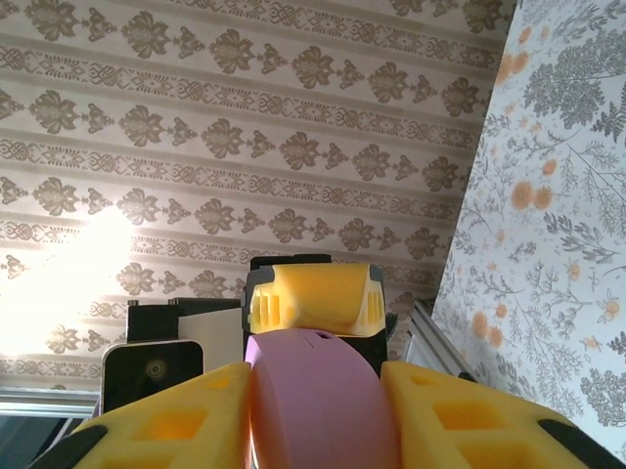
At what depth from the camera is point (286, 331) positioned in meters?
0.097

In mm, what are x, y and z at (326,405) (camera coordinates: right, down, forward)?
(2, 33, 73)

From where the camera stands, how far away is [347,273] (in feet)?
0.414

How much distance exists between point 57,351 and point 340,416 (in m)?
0.869

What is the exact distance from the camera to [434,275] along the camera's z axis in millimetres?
790

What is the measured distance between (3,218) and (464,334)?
0.808 metres

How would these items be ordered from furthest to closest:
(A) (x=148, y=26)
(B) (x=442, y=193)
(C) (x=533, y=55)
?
(B) (x=442, y=193), (A) (x=148, y=26), (C) (x=533, y=55)

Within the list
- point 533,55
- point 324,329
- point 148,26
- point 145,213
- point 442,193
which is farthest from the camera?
point 442,193

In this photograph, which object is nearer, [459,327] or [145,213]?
[459,327]

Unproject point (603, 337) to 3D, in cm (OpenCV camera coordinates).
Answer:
(28.7, 10.4, 37.7)

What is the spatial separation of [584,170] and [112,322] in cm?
80.5

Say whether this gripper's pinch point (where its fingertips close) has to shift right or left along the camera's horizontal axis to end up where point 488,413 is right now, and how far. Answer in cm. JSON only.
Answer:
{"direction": "right", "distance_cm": 3.1}

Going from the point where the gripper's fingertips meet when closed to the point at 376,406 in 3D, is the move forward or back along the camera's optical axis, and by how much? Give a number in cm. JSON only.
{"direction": "back", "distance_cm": 1.8}

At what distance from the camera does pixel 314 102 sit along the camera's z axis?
2.176 ft

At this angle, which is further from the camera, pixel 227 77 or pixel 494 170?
pixel 227 77

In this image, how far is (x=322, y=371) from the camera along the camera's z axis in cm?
7.9

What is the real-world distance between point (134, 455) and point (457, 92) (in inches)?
29.46

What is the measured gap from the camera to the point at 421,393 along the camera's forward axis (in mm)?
73

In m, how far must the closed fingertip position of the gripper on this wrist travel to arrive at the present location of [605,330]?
0.407

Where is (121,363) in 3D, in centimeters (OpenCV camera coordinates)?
(-8.1, 5.4, 15.8)

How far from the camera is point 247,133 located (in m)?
0.666

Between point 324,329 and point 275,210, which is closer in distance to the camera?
point 324,329

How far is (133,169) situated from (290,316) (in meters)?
0.638

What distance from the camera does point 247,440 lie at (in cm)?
8.8

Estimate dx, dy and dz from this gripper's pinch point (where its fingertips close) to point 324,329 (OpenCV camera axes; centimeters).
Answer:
(0.1, -0.8, 1.7)

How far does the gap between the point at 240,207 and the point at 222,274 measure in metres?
0.137

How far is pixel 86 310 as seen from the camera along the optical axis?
72.7cm
